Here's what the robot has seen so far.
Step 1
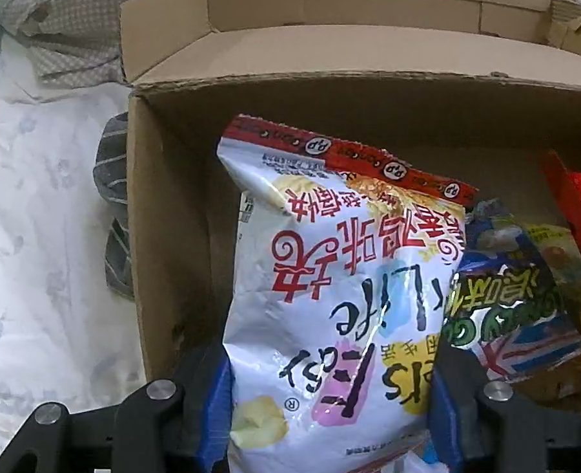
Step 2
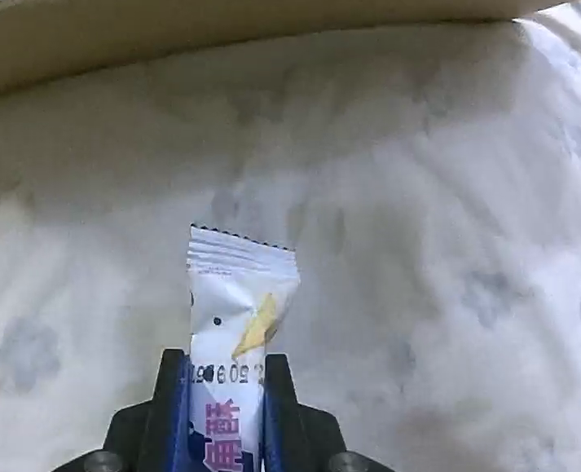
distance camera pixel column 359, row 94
7.0 in
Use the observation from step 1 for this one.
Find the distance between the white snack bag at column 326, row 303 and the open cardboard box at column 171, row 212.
3.2 in
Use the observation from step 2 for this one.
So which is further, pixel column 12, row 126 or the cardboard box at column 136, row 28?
pixel column 12, row 126
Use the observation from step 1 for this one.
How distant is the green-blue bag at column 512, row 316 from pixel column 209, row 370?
5.3 in
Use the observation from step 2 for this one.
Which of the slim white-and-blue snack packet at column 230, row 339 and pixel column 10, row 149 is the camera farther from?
pixel column 10, row 149
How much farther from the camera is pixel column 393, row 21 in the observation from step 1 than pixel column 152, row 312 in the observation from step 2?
4.3 in
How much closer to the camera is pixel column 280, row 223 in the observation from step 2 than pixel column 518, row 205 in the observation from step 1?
2.2 in
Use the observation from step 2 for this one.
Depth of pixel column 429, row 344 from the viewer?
6.4 in
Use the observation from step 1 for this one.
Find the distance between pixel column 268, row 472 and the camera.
3.2 in
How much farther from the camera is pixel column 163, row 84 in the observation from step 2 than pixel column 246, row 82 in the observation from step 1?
1.9 in
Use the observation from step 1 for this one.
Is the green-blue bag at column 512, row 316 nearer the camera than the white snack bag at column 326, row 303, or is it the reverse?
the white snack bag
